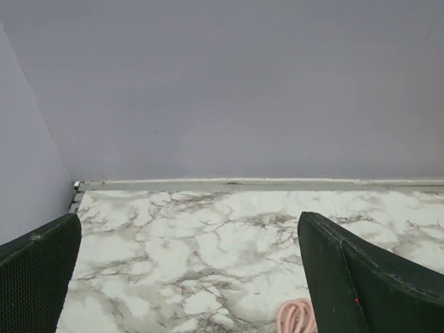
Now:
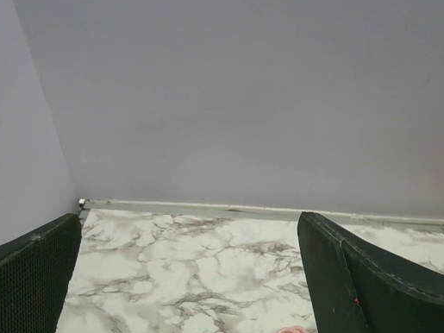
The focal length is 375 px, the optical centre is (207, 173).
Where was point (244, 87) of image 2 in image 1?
[233, 52]
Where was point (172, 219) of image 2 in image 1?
[169, 196]
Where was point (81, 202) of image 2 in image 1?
[76, 185]
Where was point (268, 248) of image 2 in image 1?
[269, 219]
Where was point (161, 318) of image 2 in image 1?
[162, 298]
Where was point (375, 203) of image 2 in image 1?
[379, 166]
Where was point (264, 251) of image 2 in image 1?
[265, 223]
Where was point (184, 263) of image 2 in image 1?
[184, 240]
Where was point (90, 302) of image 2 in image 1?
[88, 286]
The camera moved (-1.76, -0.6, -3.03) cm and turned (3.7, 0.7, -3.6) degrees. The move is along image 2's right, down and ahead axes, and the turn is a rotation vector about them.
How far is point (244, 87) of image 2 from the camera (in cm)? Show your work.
Same point in image 1: (233, 52)
Lens distortion: small
Without the rotation = (233, 52) rotated by (-3.7, -0.7, 3.6) degrees = (235, 80)
Disparity in x = 235 - 244 = -9 px, too small to triangulate
Depth by eye ≈ 64.5 cm
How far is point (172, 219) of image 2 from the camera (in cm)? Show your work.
Same point in image 1: (169, 196)
Lens distortion: small
Without the rotation = (169, 196) rotated by (-3.7, -0.7, 3.6) degrees = (162, 218)
Disparity in x = 162 - 172 = -10 px
Pixels from centre = 162 - 207 = -45 px
Depth = (focal length * move right - pixels from centre * move ahead) / disparity = (375 * (-1.76) - (-45) * (-3.03)) / (-10) = (-660 - 136.35) / (-10) = -796.35 / (-10) = 79.6 cm
